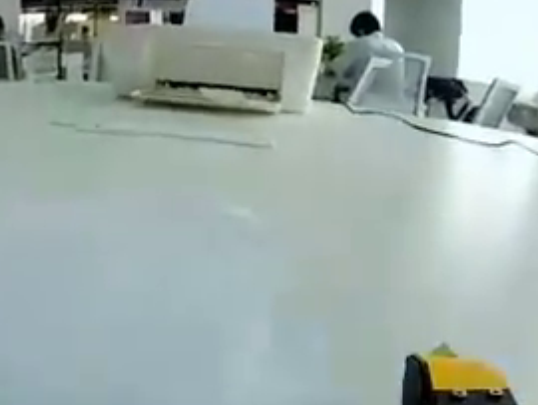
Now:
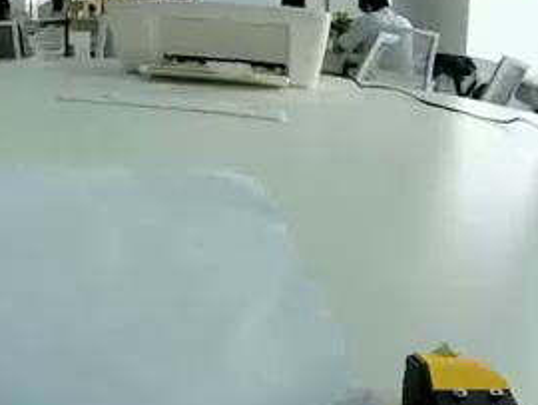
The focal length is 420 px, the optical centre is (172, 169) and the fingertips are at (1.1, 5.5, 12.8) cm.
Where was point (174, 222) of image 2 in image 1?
[164, 249]
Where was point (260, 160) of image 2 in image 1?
[251, 186]
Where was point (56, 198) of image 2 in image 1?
[47, 223]
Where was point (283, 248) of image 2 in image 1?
[273, 276]
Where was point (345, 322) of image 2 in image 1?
[334, 352]
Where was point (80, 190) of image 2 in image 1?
[71, 216]
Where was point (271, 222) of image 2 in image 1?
[262, 249]
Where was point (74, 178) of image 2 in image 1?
[65, 204]
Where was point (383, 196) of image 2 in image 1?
[373, 223]
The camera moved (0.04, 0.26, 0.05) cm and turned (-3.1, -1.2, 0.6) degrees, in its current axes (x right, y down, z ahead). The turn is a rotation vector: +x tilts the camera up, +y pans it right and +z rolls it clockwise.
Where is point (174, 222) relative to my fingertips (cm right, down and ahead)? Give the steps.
Match in image 1: (164, 249)
Lens distortion: small
Corrected for the turn = (164, 249) rotated by (3.1, 1.2, -0.6) degrees = (174, 226)
Parallax in y = 226 - 222 = 4 px, too small to triangulate
Depth by eye ≈ 22.0 cm
Right of the camera = (x - centre x) * depth / focal length = (174 - 172) * 22.0 / 420 = 0.1 cm
Down from the camera = (y - centre y) * depth / focal length = (222 - 169) * 22.0 / 420 = 2.8 cm
Offset = (right, down, depth) - fingertips = (0.1, 2.8, 22.0) - (1.1, 5.5, 12.8) = (-1.0, -2.7, 9.2) cm
Between the fingers? no
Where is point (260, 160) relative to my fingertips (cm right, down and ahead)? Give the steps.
Match in image 1: (251, 186)
Lens distortion: small
Corrected for the turn = (251, 186) rotated by (3.1, 1.2, -0.6) degrees = (260, 162)
Parallax in y = 162 - 160 = 2 px, too small to triangulate
Depth by eye ≈ 32.7 cm
Right of the camera = (x - centre x) * depth / focal length = (260 - 172) * 32.7 / 420 = 6.9 cm
Down from the camera = (y - centre y) * depth / focal length = (160 - 169) * 32.7 / 420 = -0.7 cm
Offset = (right, down, depth) - fingertips = (6.9, -0.7, 32.7) - (1.1, 5.5, 12.8) = (5.8, -6.2, 19.9) cm
Between the fingers? no
